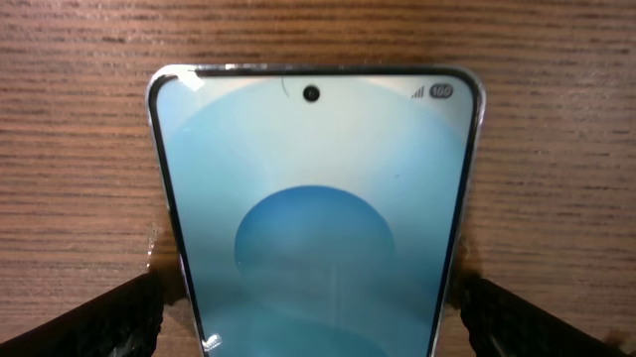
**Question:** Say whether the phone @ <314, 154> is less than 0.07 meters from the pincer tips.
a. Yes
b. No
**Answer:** a. Yes

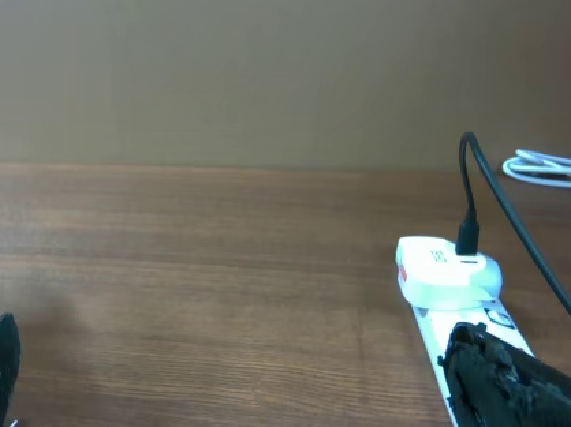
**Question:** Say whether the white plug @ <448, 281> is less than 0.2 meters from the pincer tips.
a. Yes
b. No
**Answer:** b. No

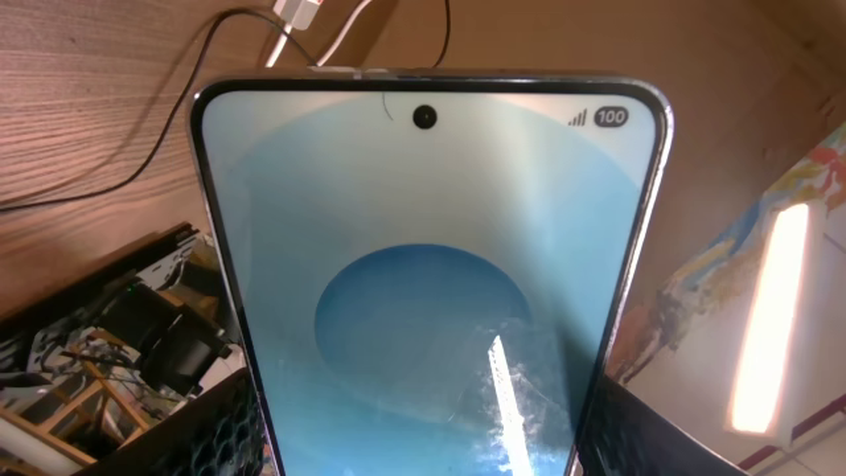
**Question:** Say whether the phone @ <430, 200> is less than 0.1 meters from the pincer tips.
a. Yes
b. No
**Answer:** a. Yes

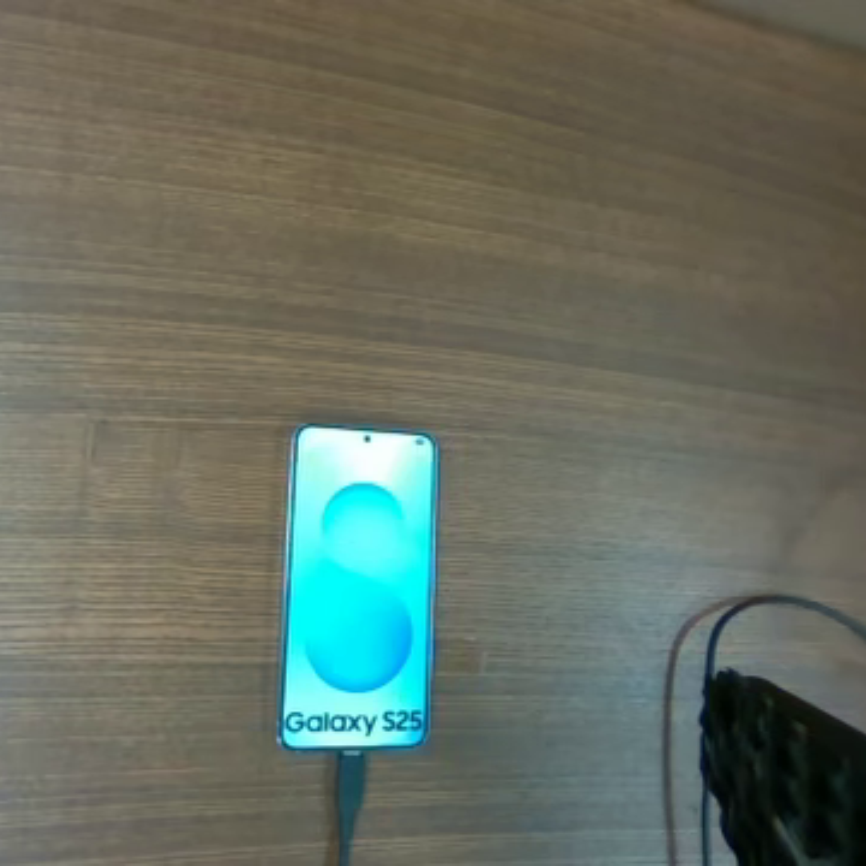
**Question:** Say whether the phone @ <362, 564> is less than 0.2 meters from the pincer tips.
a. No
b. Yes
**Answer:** a. No

